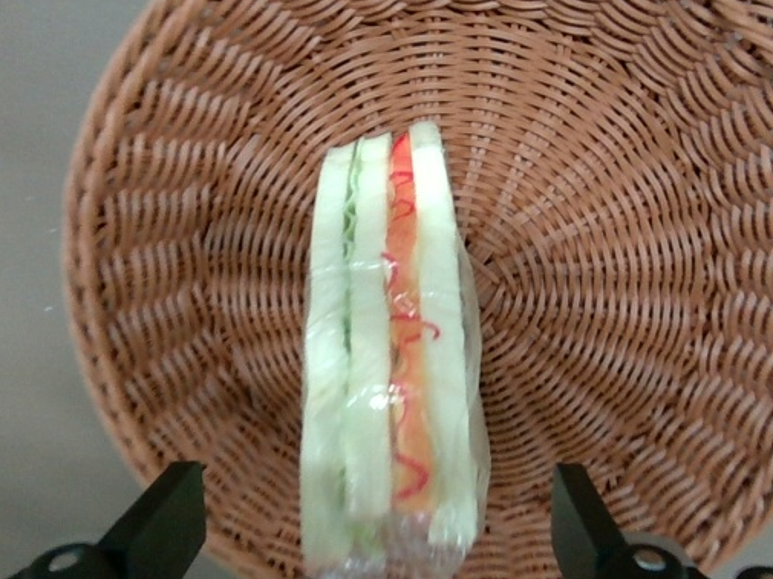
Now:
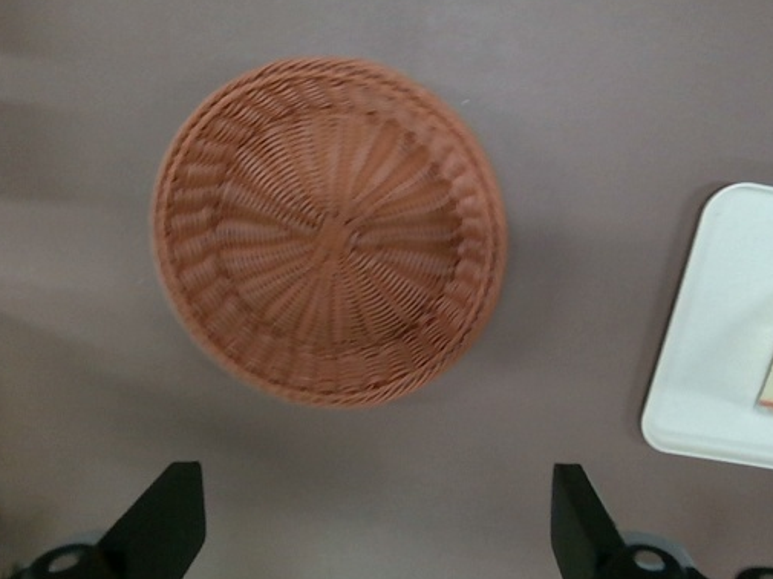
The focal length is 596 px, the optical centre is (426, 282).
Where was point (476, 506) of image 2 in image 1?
out of view
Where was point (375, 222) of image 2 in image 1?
[541, 269]
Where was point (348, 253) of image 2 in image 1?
hidden
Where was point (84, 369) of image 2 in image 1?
out of view
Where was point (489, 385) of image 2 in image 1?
out of view
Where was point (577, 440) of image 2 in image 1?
out of view
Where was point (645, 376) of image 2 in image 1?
out of view
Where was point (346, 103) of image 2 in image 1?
[541, 4]
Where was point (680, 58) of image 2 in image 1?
out of view
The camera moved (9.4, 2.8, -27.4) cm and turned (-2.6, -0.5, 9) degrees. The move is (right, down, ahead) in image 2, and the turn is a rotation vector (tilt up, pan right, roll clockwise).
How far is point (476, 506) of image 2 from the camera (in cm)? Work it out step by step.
Same point in image 1: out of view, so can't triangulate
Depth by eye ≈ 61.6 cm
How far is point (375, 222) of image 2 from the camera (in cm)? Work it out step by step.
Same point in image 1: (541, 269)
Lens distortion: small
With the camera's turn undone = (541, 269) rotated by (2.6, 0.5, -9) degrees = (541, 224)
Disparity in x = 541 - 375 = 166 px
Pixels from centre = 541 - 426 = 115 px
Depth = (focal length * move right - pixels from centre * move ahead) / disparity = (596 * 9.4 - 115 * (-27.4)) / 166 = (5602.4 - (-3151)) / 166 = 8753.4 / 166 = 52.7 cm
